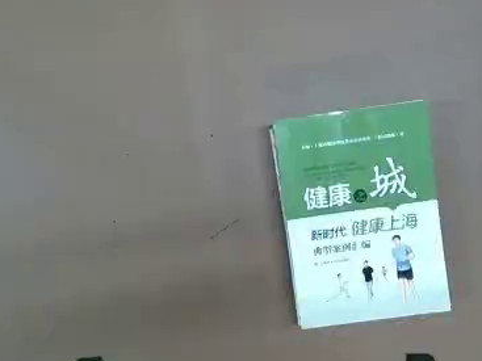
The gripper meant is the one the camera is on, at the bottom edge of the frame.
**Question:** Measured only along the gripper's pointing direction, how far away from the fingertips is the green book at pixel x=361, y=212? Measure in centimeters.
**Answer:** Approximately 41.8 cm.

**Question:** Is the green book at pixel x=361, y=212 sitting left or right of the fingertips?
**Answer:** Right.

